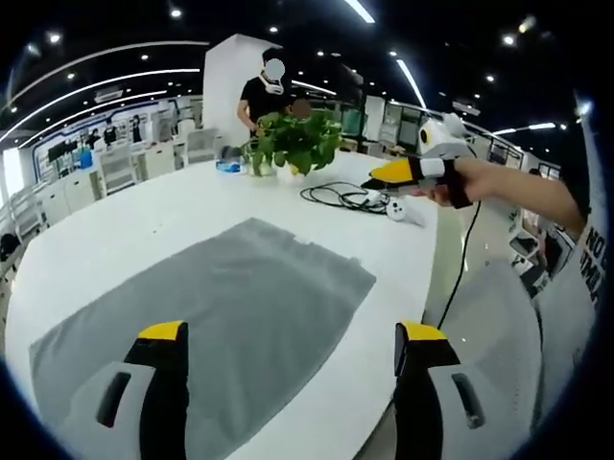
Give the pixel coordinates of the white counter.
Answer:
[125, 217]

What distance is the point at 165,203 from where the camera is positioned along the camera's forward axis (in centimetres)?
58.1

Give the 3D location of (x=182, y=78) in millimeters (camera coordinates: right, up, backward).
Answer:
(-3246, 4269, -3621)

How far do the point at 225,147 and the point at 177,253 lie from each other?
2.424 ft

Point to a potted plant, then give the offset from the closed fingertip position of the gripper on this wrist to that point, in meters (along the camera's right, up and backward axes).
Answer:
[290, 145], offset (-0.035, 0.353, -0.528)

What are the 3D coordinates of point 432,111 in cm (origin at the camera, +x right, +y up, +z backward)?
(390.0, 362.6, -429.4)

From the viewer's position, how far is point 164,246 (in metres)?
0.390

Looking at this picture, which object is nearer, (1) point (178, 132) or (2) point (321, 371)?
(2) point (321, 371)

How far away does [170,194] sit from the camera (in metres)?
0.653

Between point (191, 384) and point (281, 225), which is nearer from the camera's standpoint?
point (191, 384)

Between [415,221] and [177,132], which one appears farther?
[177,132]

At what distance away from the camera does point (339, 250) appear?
1.433 feet

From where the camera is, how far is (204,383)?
0.576ft

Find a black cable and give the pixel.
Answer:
[336,195]

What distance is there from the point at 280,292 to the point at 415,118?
6611 mm

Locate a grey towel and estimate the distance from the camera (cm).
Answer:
(212, 307), 28.0 cm

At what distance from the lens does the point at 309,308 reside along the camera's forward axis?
0.983ft

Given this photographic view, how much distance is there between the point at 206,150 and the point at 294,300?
9.384 feet

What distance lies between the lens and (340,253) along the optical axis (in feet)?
1.399

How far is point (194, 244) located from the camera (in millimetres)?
408

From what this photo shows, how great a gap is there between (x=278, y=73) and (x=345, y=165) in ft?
3.430
